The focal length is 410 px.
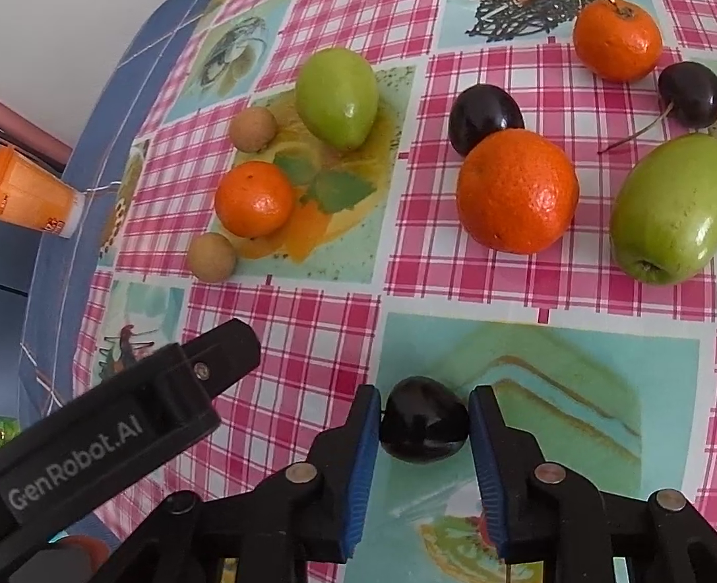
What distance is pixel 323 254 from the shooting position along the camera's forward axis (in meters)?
0.177

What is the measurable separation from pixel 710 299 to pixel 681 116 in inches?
2.75

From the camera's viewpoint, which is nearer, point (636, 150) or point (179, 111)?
point (636, 150)

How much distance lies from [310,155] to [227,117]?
0.097m

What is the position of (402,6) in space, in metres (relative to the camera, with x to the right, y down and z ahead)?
(0.020, -0.169, 0.198)

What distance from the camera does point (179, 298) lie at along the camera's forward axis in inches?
8.90

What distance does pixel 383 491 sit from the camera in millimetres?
137

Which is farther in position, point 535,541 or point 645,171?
point 645,171

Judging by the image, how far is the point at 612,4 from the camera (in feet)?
0.333

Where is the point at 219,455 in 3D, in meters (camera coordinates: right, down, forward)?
(-0.071, 0.079, 0.181)

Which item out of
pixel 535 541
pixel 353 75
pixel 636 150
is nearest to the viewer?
pixel 535 541

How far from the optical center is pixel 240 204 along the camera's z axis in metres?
0.175

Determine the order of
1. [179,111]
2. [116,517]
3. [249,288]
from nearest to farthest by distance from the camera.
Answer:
[249,288] → [116,517] → [179,111]

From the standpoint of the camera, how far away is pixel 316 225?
18.4 cm

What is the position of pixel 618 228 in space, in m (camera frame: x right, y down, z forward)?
(0.072, -0.018, 0.096)

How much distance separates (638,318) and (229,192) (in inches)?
6.81

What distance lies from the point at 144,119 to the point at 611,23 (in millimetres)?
398

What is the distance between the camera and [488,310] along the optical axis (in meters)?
0.135

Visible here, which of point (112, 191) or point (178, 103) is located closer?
point (178, 103)

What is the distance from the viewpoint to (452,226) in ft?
0.492

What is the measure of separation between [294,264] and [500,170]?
105 millimetres

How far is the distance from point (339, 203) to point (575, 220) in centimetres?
10.1

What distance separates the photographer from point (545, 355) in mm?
121
